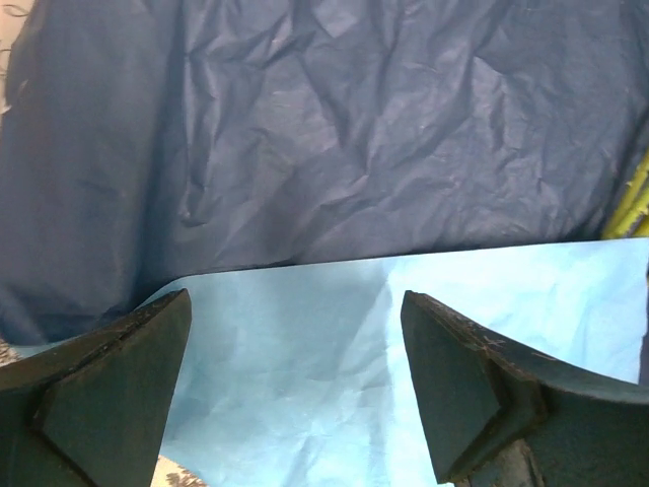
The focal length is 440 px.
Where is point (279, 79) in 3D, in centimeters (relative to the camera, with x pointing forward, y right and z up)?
(16.1, -1.7, 6.1)

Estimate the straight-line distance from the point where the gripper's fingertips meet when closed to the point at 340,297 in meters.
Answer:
0.028

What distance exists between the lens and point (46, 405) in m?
0.065

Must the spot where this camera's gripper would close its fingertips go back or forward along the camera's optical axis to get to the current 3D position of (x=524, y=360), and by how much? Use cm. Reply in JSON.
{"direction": "back", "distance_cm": 6.1}

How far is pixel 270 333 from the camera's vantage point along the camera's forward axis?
16.1 cm

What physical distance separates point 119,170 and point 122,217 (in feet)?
0.049

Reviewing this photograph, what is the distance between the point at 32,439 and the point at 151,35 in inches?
5.17

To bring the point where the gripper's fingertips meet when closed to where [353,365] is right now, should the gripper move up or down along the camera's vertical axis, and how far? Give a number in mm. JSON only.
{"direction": "down", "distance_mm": 28}

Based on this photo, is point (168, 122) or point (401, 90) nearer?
point (168, 122)

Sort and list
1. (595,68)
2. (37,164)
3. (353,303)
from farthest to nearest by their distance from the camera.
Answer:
(595,68)
(353,303)
(37,164)

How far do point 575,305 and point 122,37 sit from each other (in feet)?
0.666

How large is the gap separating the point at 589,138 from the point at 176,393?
8.45 inches

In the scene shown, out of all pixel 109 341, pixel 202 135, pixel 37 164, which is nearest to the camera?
pixel 109 341

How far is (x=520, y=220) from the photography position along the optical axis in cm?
20.1

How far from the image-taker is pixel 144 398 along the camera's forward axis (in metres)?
0.107

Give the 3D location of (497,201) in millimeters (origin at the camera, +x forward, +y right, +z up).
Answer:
(196, 76, 18)

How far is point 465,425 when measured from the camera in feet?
0.309

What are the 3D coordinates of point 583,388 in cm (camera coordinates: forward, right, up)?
(7.0, 4.0, -2.3)

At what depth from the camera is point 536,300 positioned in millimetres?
187

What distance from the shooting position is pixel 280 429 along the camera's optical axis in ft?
0.533

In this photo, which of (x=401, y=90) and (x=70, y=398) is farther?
(x=401, y=90)

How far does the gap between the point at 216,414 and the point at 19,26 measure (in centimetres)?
14.4

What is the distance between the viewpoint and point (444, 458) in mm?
108

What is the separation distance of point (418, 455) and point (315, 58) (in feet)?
0.542

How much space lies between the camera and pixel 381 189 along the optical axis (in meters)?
0.176

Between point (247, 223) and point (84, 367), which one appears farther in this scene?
point (247, 223)

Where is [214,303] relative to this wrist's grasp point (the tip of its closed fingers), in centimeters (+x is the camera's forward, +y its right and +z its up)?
(0.5, -2.8, -0.1)
